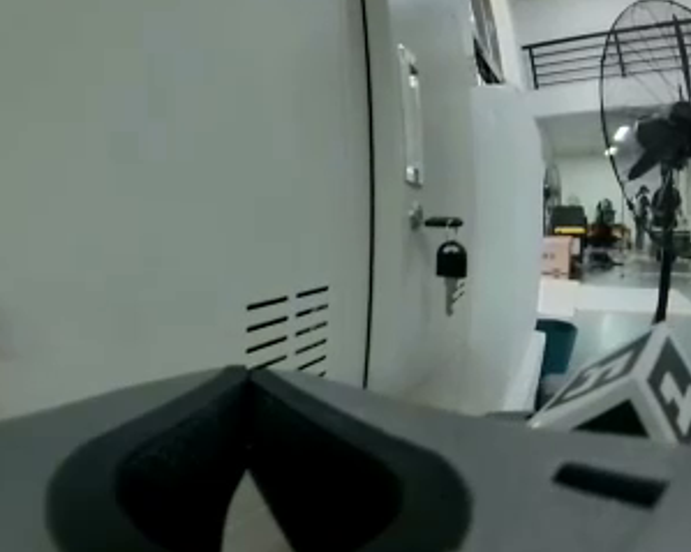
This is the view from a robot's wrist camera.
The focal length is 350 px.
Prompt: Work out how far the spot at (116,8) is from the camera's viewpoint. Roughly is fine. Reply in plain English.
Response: The depth is 8 centimeters.

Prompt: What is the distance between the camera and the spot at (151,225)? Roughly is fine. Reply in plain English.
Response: I'd estimate 11 centimeters.

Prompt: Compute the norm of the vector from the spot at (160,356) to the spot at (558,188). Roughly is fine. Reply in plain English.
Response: It's about 572 centimeters.

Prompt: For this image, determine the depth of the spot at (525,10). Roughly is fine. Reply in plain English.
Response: Maybe 457 centimeters.

